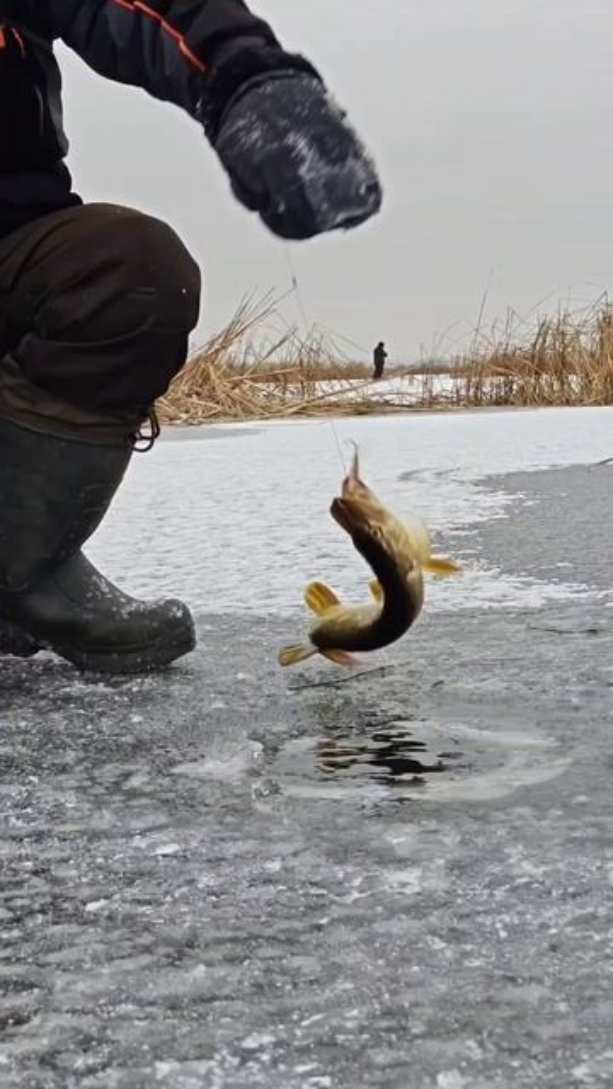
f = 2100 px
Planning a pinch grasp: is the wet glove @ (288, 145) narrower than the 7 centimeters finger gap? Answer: nope
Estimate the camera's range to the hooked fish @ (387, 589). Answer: 252.7 centimeters
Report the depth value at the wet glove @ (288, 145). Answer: 239.4 centimeters
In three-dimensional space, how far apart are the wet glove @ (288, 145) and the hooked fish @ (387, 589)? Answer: 53.9 centimeters
